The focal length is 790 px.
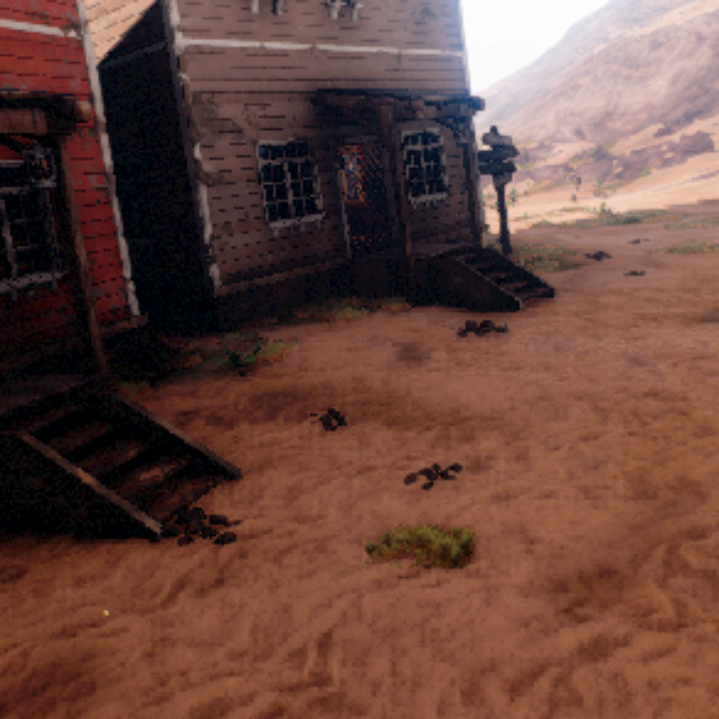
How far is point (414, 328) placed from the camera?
1197 cm

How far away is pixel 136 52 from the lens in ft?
42.0

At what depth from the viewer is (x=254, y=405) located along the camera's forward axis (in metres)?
9.02

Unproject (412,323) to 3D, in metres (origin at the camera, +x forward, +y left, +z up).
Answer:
(12.36, -0.84, 0.62)

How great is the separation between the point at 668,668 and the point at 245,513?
3.52 metres

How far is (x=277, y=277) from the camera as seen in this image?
13.9 m

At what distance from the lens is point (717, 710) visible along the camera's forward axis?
12.0 ft

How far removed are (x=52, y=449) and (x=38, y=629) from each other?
206cm

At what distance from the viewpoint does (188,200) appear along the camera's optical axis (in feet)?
42.2

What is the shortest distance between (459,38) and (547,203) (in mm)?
22133

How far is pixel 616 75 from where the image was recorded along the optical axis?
54.2m

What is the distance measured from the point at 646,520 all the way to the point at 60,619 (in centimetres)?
389

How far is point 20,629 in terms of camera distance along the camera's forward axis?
17.2 ft

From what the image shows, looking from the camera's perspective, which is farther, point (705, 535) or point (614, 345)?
point (614, 345)

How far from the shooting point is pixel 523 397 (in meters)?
8.54

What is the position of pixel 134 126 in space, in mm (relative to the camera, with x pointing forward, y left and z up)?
(13376, 3898, 4086)

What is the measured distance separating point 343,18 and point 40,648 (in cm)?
1301

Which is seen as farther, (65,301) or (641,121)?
(641,121)

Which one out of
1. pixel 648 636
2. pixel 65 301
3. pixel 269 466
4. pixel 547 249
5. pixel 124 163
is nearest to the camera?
pixel 648 636

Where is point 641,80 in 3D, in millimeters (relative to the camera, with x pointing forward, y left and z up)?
(52721, -19611, 19588)

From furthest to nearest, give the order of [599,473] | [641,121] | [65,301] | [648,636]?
[641,121] > [65,301] > [599,473] > [648,636]

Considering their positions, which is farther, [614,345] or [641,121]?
[641,121]

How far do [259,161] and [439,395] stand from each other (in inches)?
254
